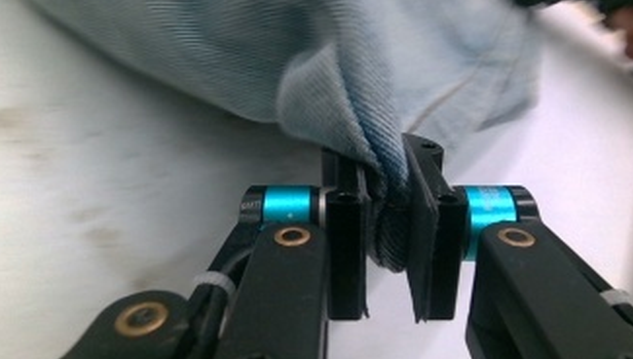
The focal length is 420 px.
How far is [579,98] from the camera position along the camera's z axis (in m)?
0.318

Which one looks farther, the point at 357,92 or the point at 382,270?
the point at 382,270

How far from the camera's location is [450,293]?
0.284 ft

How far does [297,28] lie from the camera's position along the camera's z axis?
4.08 inches

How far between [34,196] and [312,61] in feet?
0.297

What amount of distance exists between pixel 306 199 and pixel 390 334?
0.075m

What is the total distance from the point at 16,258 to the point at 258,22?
87 millimetres

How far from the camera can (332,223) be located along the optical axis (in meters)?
0.084

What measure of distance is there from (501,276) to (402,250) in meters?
0.034

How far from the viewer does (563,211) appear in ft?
0.719

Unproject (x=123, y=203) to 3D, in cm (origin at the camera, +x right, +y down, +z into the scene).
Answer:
(-5.9, 0.7, 13.3)

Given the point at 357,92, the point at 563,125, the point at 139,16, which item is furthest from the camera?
the point at 563,125

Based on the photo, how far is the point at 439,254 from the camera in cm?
8.3

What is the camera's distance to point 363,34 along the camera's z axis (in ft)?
0.310

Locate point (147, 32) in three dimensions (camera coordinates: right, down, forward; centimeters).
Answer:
(-4.9, -4.3, 12.3)

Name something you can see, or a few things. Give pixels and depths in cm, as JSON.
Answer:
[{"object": "faded light-blue denim skirt", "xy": [318, 41], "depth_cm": 9.9}]

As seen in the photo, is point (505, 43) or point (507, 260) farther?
point (505, 43)

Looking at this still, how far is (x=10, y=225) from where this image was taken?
0.118 meters
